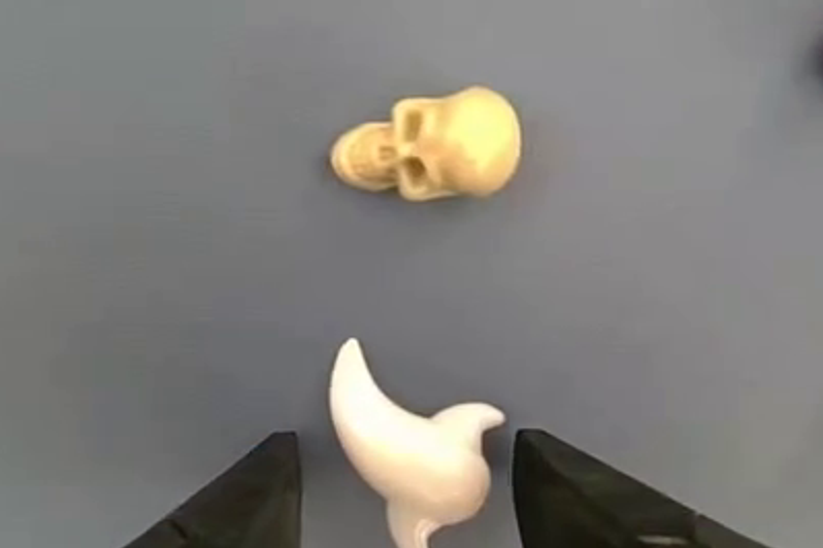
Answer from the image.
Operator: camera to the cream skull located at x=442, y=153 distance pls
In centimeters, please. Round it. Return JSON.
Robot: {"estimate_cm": 9}
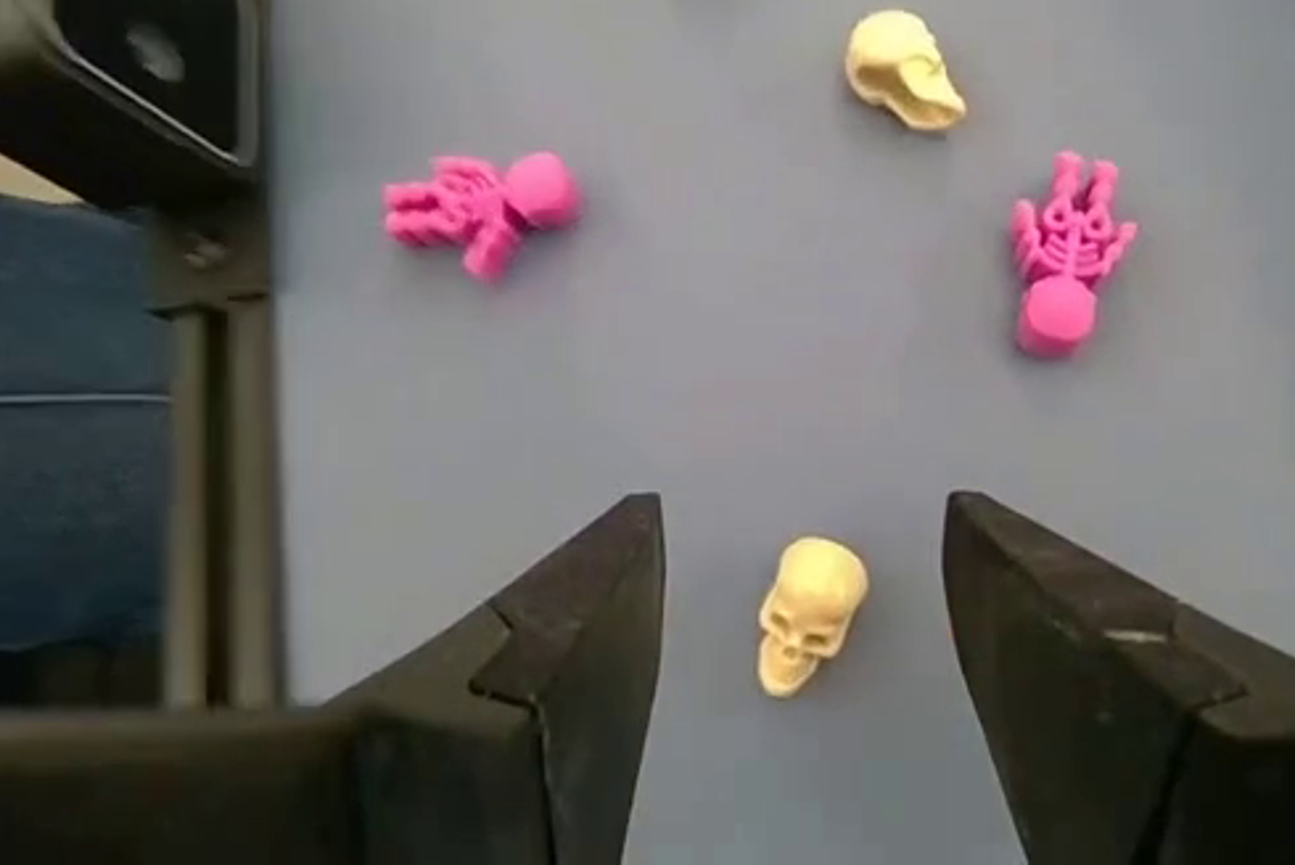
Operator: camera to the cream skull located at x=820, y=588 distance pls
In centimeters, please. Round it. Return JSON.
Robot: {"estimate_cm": 13}
